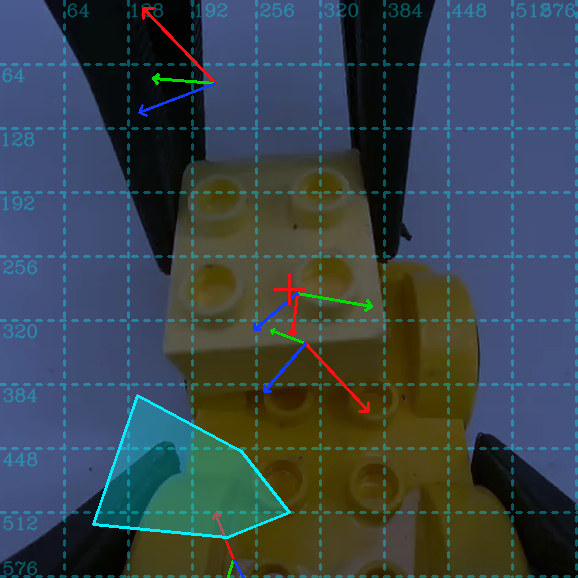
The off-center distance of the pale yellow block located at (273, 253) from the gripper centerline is 0.8 cm to the left.
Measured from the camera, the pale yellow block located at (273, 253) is 7.7 cm away.
